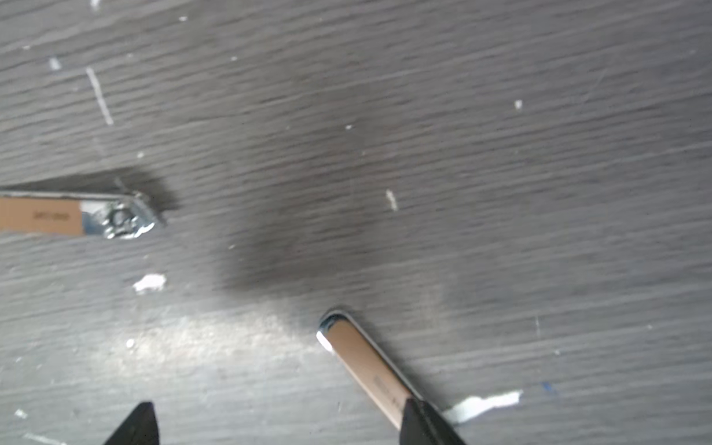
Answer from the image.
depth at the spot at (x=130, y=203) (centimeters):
11.3
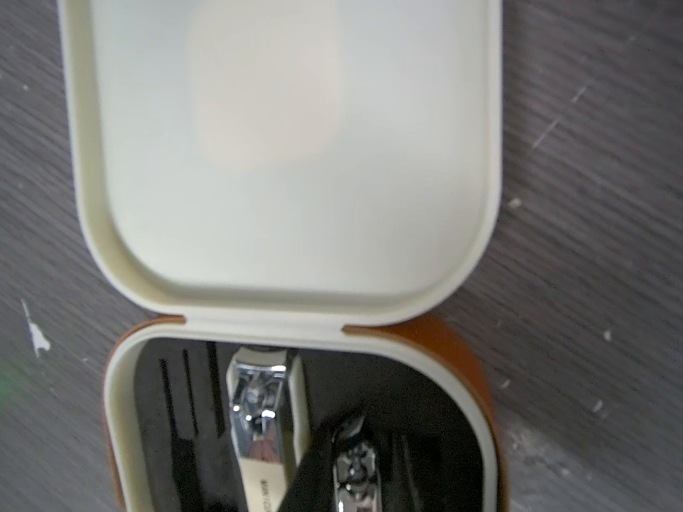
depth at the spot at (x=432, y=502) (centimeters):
6.9
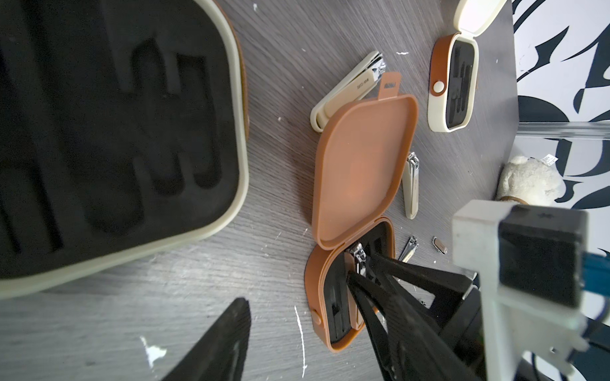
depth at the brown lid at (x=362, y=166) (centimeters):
16.4
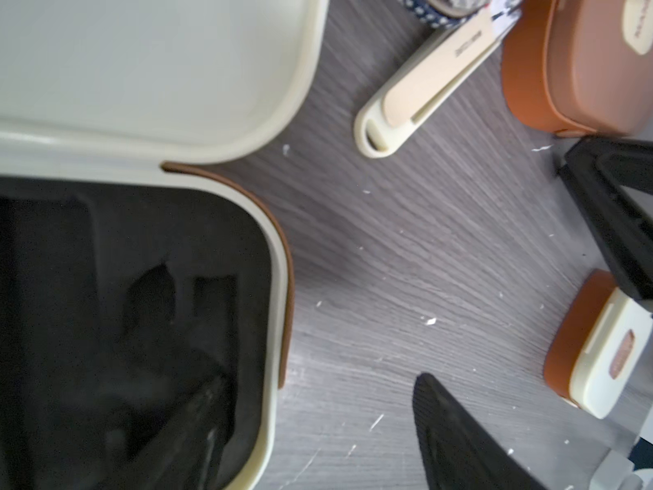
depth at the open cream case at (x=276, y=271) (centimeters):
9.2
